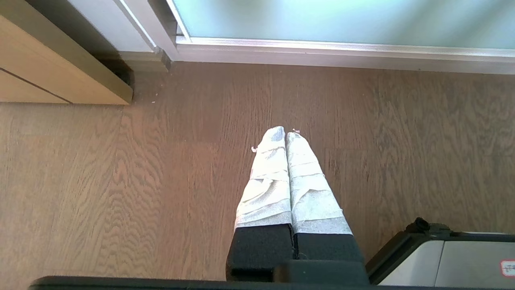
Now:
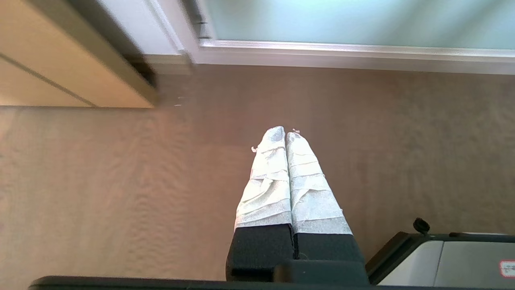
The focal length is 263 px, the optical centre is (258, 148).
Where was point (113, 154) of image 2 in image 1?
[88, 151]
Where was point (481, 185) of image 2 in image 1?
[453, 183]
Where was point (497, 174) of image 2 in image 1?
[470, 173]
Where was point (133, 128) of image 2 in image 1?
[109, 124]
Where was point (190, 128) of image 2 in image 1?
[166, 125]
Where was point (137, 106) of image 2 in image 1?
[113, 103]
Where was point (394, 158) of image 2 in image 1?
[368, 156]
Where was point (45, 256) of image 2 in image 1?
[18, 251]
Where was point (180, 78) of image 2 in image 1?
[157, 75]
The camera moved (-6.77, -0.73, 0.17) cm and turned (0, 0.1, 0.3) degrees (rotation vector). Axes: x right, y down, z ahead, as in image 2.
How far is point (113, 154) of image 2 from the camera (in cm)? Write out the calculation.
Match in image 1: (88, 151)
Lens distortion: small
Without the rotation = (88, 151) rotated by (0, -0.1, -0.3) degrees = (87, 152)
Disparity in x = 87 - 113 = -26 px
Pixels from centre = 87 - 258 = -171 px
Depth = (focal length * move right - pixels from centre * move ahead) / disparity = (263 * (-6.77) - (-171) * 0.17) / (-26) = (-1780.51 - (-29.07)) / (-26) = -1751.44 / (-26) = 67.4 cm
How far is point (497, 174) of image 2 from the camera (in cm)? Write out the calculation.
Match in image 1: (470, 173)
Lens distortion: small
Without the rotation = (470, 173) rotated by (0, -0.1, -0.3) degrees = (469, 172)
Disparity in x = 469 - 497 = -28 px
Pixels from centre = 469 - 258 = 211 px
Depth = (focal length * move right - pixels from centre * move ahead) / disparity = (263 * (-6.77) - 211 * 0.17) / (-28) = (-1780.51 - 35.87) / (-28) = -1816.38 / (-28) = 64.9 cm
